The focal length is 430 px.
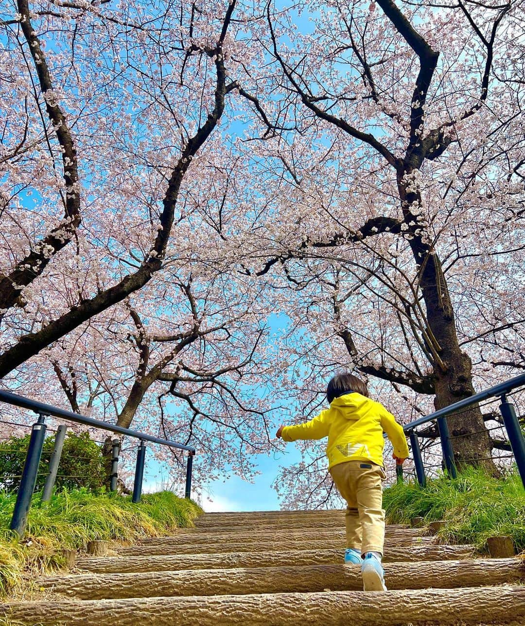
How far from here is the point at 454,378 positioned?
5.35 meters

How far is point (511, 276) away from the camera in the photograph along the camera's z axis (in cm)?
844

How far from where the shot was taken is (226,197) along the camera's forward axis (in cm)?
867

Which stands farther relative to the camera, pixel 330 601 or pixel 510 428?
pixel 510 428

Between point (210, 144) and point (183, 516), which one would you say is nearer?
point (183, 516)

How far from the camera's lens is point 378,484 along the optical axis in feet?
8.73

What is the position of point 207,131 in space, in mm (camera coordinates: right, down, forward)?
(-767, -2543, 6012)

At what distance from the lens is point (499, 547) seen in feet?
8.64

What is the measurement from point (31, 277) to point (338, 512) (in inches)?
196

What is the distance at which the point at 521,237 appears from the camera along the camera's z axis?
8.07 meters

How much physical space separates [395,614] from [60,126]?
20.4 feet

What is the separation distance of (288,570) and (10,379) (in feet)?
28.5

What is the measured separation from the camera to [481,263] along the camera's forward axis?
7941mm

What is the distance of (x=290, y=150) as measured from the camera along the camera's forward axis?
7.32m

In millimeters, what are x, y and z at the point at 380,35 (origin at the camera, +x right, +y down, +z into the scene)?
(1923, -4528, 6992)

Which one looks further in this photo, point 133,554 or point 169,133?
point 169,133

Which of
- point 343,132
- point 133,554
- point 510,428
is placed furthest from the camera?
point 343,132

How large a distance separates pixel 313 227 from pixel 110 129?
12.3 feet

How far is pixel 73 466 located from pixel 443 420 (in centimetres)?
459

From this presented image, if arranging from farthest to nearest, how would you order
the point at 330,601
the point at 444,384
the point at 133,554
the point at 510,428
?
the point at 444,384
the point at 133,554
the point at 510,428
the point at 330,601

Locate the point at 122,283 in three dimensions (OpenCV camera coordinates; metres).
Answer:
(-1.76, -0.37, 5.40)

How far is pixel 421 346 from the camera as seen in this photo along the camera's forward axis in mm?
5570

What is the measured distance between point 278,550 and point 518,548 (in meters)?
1.54
